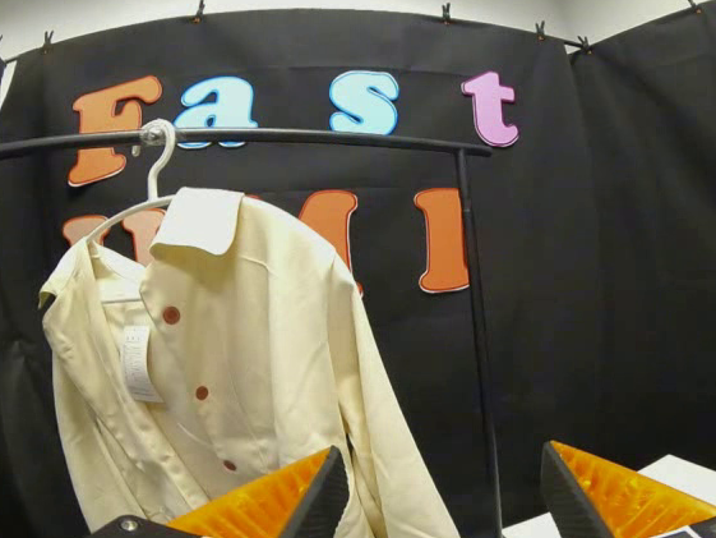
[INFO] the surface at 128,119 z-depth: 98.0 centimeters
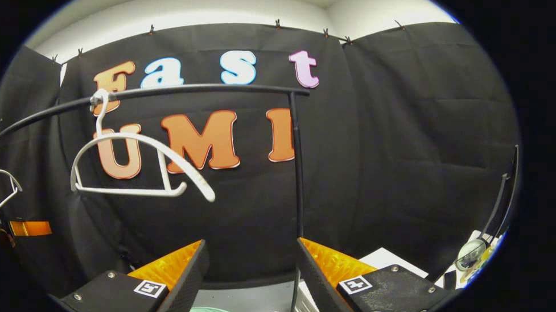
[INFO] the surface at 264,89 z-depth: 38.2 centimeters
